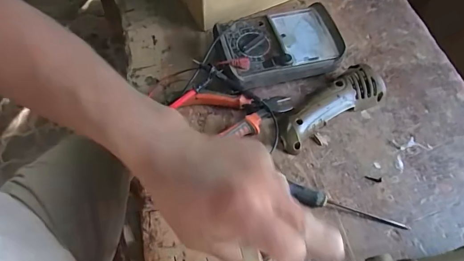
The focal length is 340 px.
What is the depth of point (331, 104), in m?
0.43
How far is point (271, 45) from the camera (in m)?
0.46
